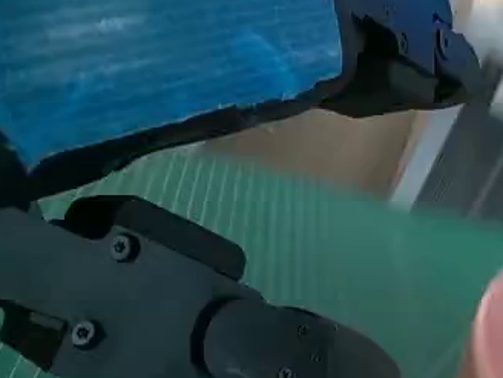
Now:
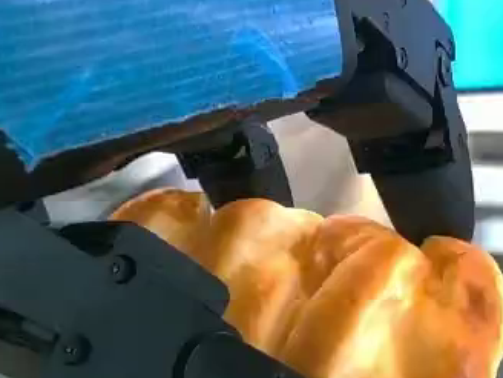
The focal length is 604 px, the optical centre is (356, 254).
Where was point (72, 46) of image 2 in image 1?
on the gripper
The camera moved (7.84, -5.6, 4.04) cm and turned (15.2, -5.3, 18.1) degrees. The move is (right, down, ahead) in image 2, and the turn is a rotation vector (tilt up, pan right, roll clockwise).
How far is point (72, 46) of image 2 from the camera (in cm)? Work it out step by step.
Match in image 1: it moves with the camera, so can't triangulate
Depth ≈ 5.5 cm
